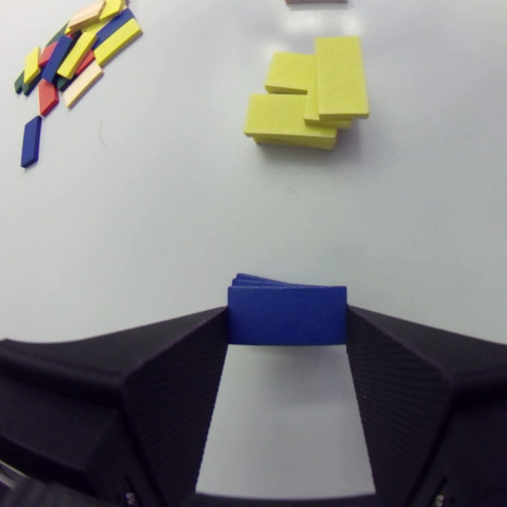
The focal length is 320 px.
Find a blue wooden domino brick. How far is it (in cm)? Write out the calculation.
Location: (281, 314)
Opposite edges: (287, 285), (287, 345)
Apparent span = 345 - 285 = 60 px
True span ≈ 2.8 cm
Depth = focal length · true span / apparent span = 320 · 2.8 / 60 = 14.9 cm
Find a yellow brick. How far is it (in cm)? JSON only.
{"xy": [341, 85], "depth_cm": 12.3}
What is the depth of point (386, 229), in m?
0.148
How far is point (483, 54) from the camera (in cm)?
14.6
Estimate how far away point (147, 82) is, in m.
0.183
